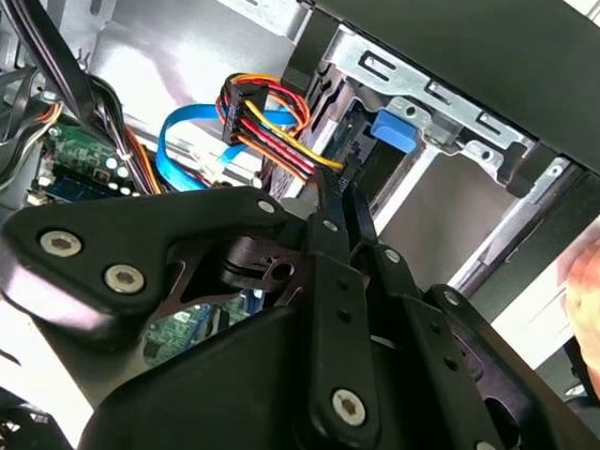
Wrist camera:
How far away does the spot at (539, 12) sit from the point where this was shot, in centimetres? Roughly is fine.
12 centimetres

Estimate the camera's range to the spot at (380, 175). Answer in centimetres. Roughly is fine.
17 centimetres

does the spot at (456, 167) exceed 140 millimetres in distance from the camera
yes

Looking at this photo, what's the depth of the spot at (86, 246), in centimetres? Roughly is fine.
7 centimetres

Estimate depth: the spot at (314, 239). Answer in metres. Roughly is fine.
0.11 metres

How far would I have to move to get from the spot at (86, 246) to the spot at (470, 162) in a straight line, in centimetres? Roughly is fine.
22 centimetres

